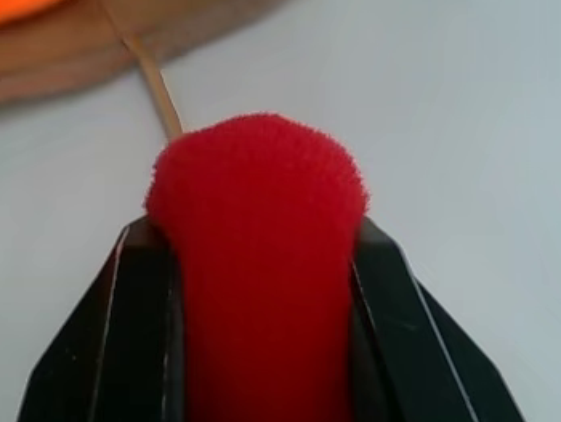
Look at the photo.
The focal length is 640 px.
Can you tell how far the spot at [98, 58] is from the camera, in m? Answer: Somewhere near 0.17 metres.
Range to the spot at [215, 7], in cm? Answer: Looks like 19 centimetres.
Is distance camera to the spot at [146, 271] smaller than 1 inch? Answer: no
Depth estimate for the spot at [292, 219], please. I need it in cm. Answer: Approximately 7 centimetres.
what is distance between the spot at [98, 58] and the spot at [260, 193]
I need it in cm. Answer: Close to 12 centimetres.
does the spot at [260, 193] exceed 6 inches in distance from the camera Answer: no
